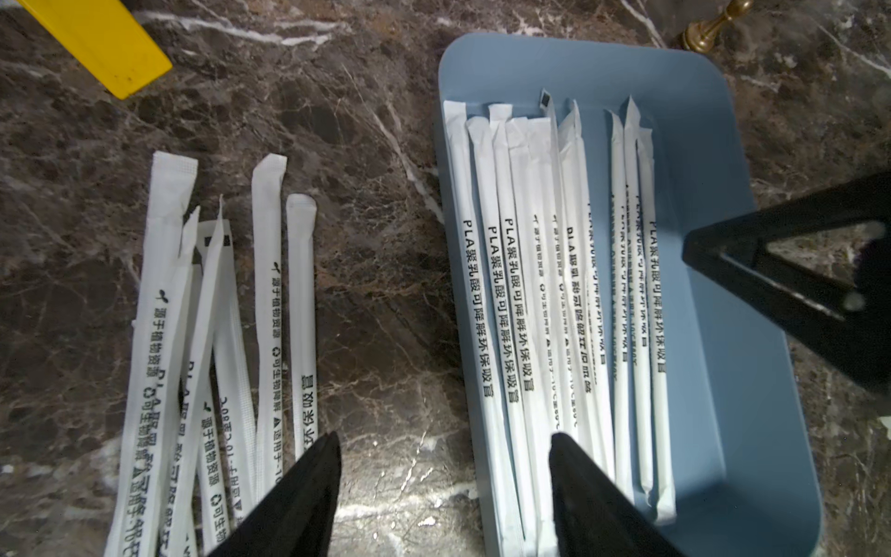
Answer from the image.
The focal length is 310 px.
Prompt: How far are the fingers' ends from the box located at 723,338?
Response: 20 cm.

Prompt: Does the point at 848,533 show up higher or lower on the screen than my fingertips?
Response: Lower.

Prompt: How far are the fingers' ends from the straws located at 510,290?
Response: 10 cm.

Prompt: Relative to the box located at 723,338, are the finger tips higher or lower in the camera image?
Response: Lower.

